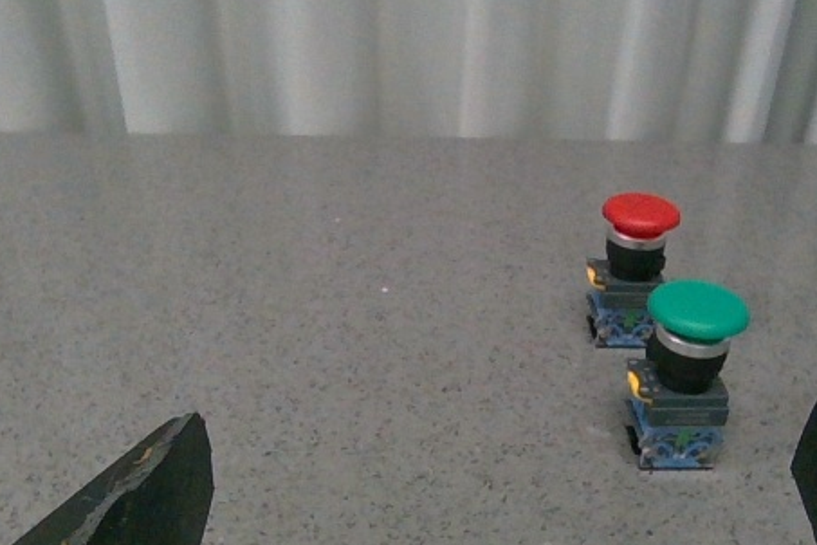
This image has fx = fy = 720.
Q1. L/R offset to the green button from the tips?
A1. 9.7 centimetres to the right or so.

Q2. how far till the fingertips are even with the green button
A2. 15.4 centimetres more.

